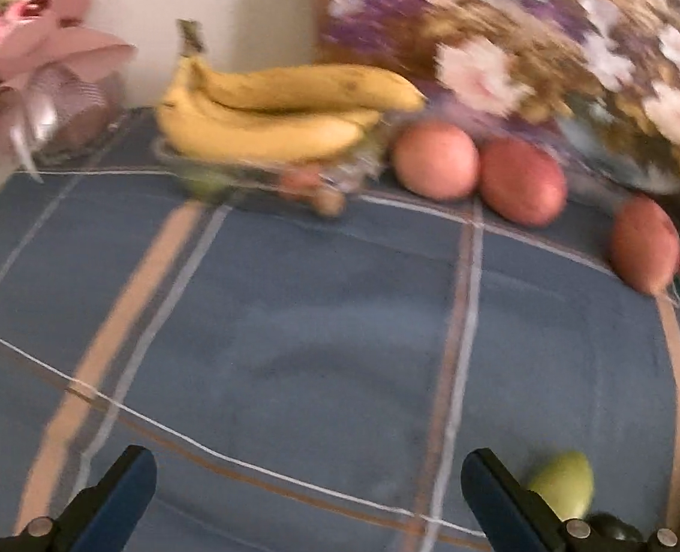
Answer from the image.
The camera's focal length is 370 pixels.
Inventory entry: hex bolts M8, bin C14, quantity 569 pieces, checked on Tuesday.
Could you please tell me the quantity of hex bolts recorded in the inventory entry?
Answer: 569 pieces
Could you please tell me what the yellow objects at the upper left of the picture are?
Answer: They are a bunch of bananas.
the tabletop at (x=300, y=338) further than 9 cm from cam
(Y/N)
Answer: Y.
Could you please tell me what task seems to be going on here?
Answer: The gripper seems to be picking up or sorting items on a table.
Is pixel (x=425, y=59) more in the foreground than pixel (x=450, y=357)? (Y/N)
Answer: N.
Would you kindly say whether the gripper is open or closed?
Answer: It is open.
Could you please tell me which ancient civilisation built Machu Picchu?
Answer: The Inca
